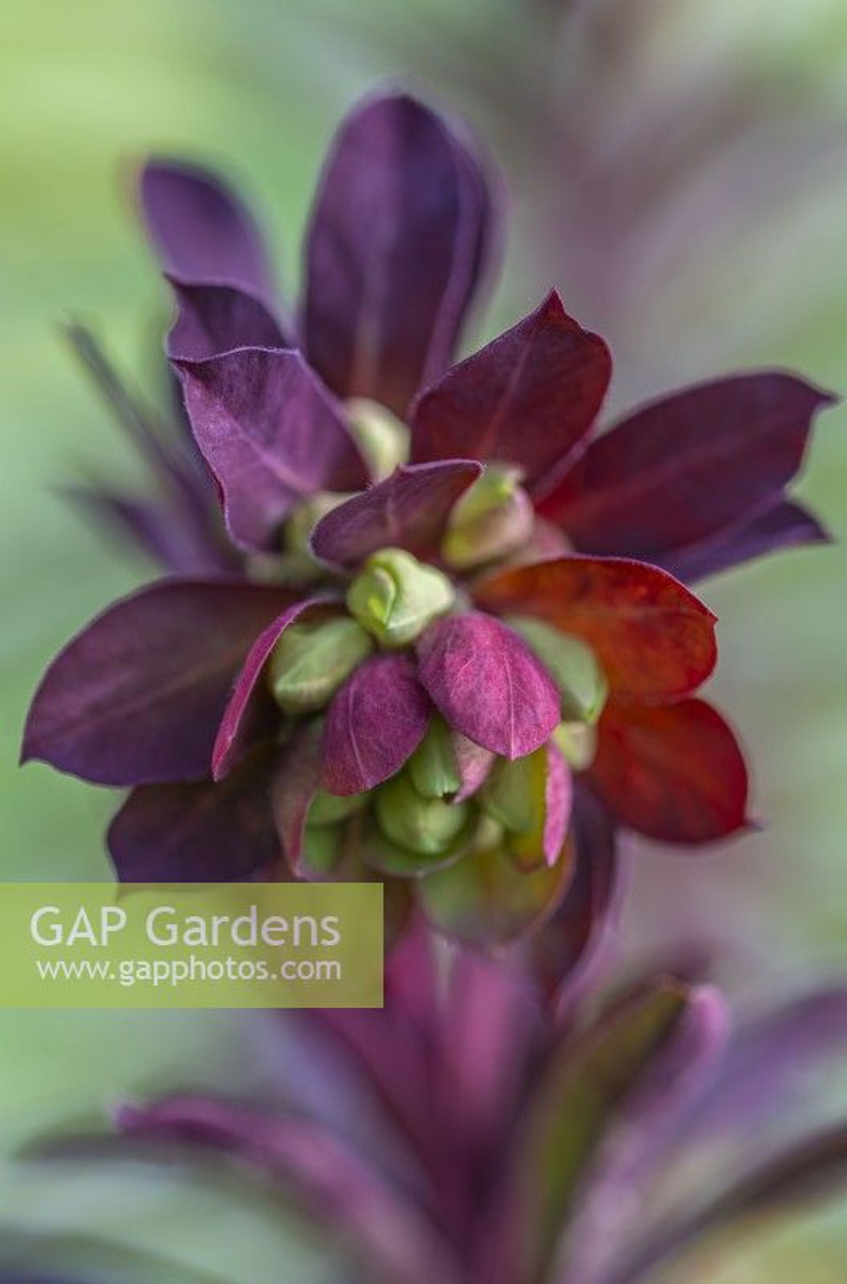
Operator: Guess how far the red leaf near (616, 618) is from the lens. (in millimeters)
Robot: 210 millimeters
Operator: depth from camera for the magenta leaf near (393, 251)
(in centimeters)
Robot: 23.6 centimeters
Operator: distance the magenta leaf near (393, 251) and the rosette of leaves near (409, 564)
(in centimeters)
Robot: 4.3 centimeters
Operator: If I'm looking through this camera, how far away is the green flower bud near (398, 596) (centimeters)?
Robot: 20.5 centimeters
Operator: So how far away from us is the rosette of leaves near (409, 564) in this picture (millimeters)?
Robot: 209 millimeters
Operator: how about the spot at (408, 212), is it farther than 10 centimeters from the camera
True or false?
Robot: true
